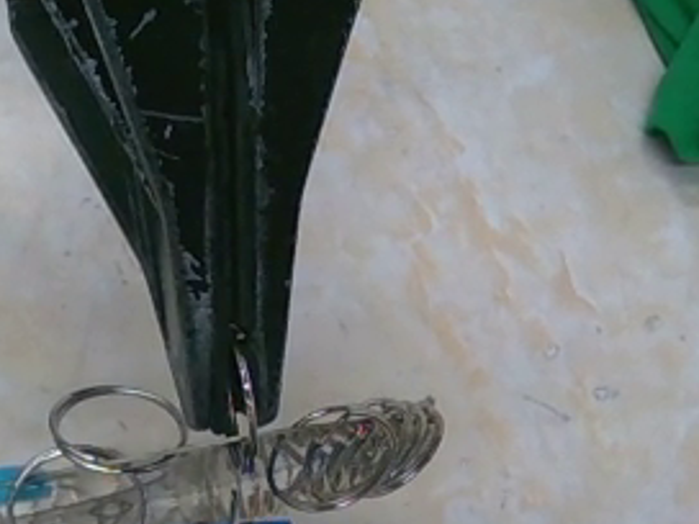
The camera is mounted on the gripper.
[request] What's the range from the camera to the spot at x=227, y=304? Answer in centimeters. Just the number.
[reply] 14.5
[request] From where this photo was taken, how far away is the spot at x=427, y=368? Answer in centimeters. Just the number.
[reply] 36.1
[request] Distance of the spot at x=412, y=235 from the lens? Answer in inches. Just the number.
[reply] 14.9
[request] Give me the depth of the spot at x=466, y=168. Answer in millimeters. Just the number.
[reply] 399
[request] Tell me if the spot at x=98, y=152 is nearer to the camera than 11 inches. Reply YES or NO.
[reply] YES
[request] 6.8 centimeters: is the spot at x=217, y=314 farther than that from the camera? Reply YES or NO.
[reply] YES
